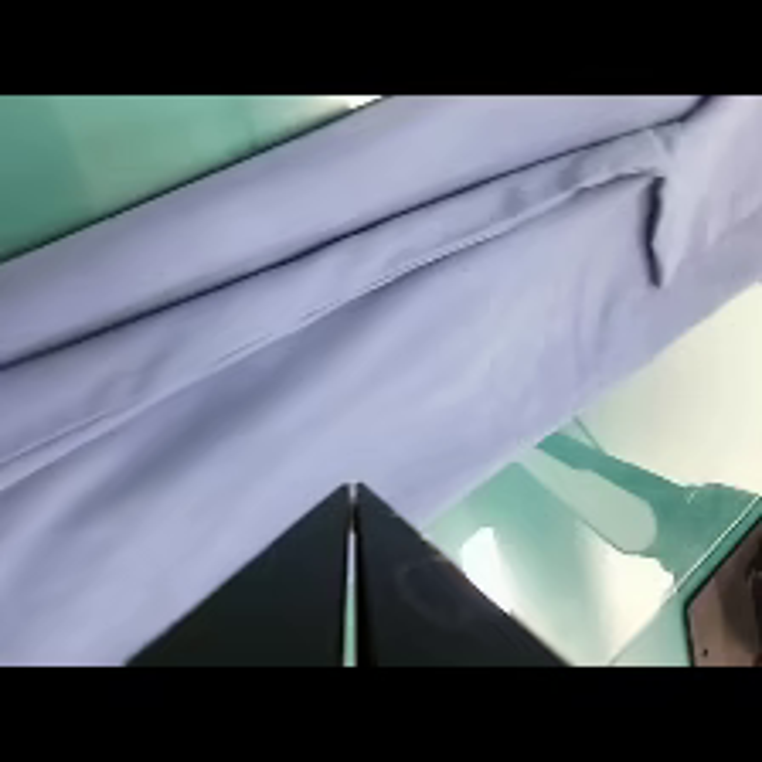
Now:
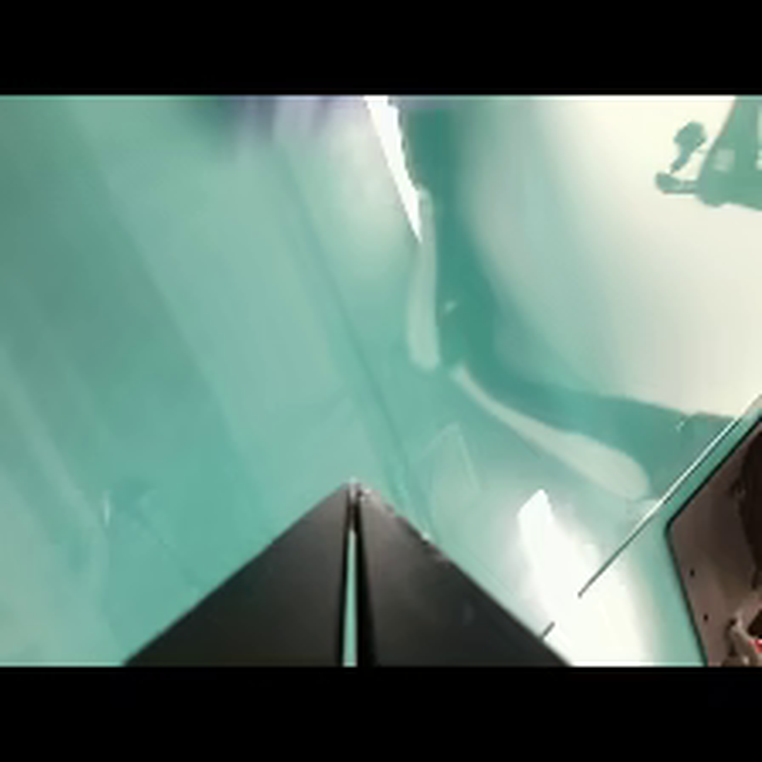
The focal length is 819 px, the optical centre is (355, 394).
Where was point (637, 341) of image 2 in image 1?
[681, 408]
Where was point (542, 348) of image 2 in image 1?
[593, 408]
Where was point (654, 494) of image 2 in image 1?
[679, 570]
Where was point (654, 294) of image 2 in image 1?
[701, 360]
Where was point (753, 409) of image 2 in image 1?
out of view
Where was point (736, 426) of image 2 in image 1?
[758, 504]
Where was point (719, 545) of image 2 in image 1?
[731, 627]
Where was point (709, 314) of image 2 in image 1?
[747, 386]
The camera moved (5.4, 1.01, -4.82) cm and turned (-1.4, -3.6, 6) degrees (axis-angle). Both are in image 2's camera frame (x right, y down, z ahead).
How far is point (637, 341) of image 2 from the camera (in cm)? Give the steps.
Match in image 1: (681, 408)
Lens distortion: small
Corrected for the turn = (681, 408) rotated by (1.4, 3.6, -6) degrees = (741, 350)
Parallax in x = 741 − 637 = 104 px
Pixels from centre = 741 − 355 = 386 px
Depth = (focal length × move right − pixels from centre × move ahead) ÷ parallax = (819 × 5.4 − 386 × (-4.82)) ÷ 104 = (4422.6 − (-1860.52)) ÷ 104 = 6283.12 ÷ 104 = 60.4 cm
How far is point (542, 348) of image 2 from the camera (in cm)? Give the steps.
Match in image 1: (593, 408)
Lens distortion: small
Corrected for the turn = (593, 408) rotated by (1.4, 3.6, -6) degrees = (649, 360)
Parallax in x = 649 − 542 = 107 px
Pixels from centre = 649 − 355 = 294 px
Depth = (focal length × move right − pixels from centre × move ahead) ÷ parallax = (819 × 5.4 − 294 × (-4.82)) ÷ 107 = (4422.6 − (-1417.08)) ÷ 107 = 5839.68 ÷ 107 = 54.6 cm
